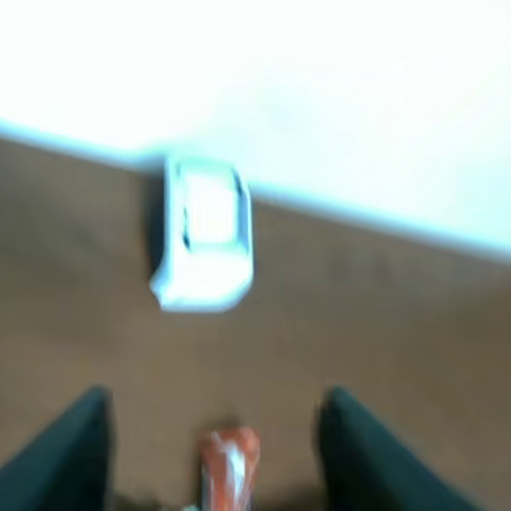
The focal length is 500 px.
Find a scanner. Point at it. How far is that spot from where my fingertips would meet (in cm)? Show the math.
Where the fingertips would meet: at (209, 412), depth ~ 9.5 cm
Scanner: at (204, 251), depth ~ 45.8 cm
Ahead = object depth - fingertip depth = 45.8 - 9.5 = 36.3 cm
Right of the fingertips ~ -0.9 cm
Down from the fingertips ~ -1.9 cm
Distance = sqrt(ahead**2 + right**2 + down**2) = sqrt(36.3**2 + (-0.9)**2 + (-1.9)**2) = 36.4 cm
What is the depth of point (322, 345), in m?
0.563
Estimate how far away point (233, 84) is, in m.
0.481
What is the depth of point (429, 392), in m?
0.615
